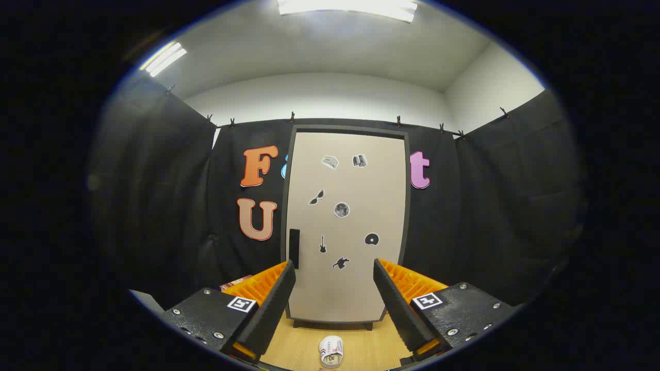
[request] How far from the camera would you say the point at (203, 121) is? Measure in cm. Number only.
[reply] 90
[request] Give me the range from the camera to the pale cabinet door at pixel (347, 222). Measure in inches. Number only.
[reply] 18
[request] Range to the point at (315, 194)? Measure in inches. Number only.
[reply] 19
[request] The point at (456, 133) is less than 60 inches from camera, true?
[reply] yes
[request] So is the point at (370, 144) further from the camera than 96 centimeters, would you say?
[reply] no
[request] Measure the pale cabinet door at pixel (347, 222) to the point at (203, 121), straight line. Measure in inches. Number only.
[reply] 53
